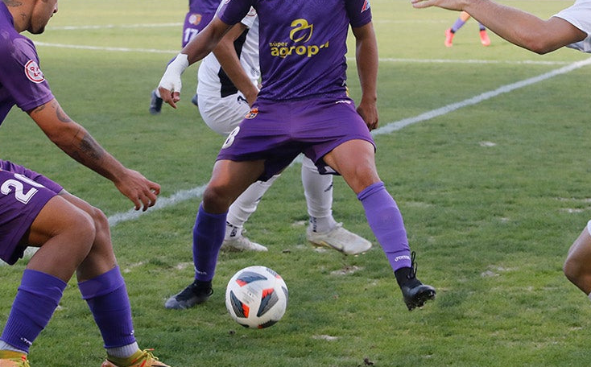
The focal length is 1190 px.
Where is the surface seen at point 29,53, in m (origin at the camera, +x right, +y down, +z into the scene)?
(-0.93, -0.46, 4.18)

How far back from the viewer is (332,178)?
23.4 ft

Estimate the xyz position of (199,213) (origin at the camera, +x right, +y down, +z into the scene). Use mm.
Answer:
(-444, 139, 5532)

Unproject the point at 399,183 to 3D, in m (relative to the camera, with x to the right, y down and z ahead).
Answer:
(0.73, 0.00, 8.39)

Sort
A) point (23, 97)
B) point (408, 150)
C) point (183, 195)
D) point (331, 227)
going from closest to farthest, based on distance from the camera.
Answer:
point (23, 97)
point (331, 227)
point (183, 195)
point (408, 150)

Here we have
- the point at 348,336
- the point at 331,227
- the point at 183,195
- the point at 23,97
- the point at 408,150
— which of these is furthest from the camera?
the point at 408,150

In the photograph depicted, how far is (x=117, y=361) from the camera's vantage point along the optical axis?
14.9 feet

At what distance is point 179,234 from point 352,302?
5.41 feet

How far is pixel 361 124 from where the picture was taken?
5.48 meters

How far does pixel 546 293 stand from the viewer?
5726 millimetres

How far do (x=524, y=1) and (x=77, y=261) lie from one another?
86.4 ft

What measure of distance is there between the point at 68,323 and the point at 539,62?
12347mm

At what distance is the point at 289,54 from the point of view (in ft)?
18.0

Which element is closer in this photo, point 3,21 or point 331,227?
point 3,21

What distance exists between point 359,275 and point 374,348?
1232mm

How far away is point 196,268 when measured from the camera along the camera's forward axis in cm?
557

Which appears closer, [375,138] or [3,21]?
[3,21]

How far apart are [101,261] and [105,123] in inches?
267

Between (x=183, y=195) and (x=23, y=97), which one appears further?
(x=183, y=195)

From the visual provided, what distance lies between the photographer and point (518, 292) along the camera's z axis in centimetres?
575

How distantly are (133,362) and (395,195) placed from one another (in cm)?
375

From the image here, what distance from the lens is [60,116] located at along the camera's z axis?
418cm

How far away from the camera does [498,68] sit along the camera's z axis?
15.9 m
